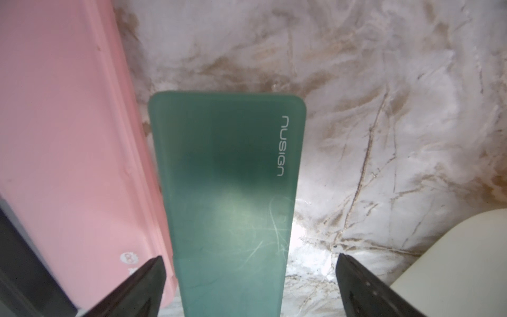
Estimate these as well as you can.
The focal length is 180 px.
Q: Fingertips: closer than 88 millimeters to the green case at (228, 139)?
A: Yes.
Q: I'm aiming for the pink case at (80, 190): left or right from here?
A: Left.
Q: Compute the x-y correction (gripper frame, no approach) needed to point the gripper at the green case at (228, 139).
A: Left 10 millimeters; up 62 millimeters.
